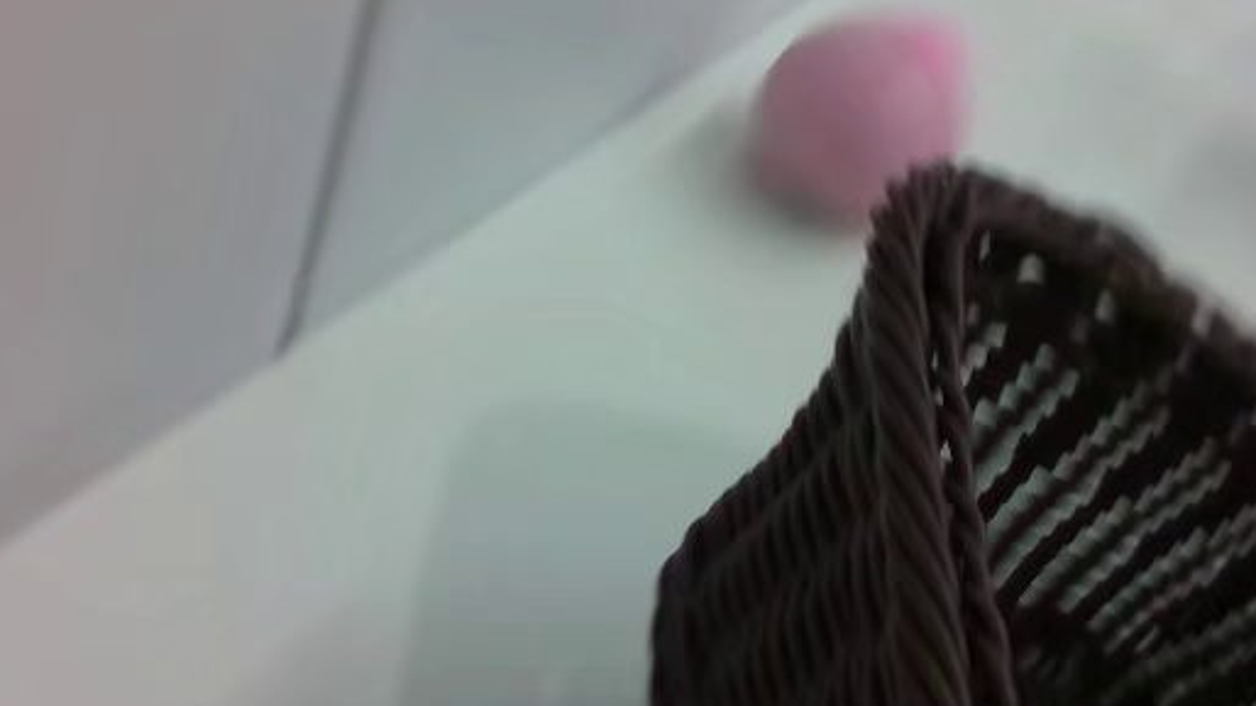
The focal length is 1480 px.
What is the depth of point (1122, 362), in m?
0.331
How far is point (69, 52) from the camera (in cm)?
24.3
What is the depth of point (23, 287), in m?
0.274
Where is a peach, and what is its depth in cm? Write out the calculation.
Pixel: (863, 103)
Edge pixels: (748, 122), (963, 122)
Apparent span = 963 - 748 = 215 px
Real span ~ 6.6 cm
Distance from the camera = focal length * real span / apparent span = 1480 * 6.6 / 215 = 45.4 cm
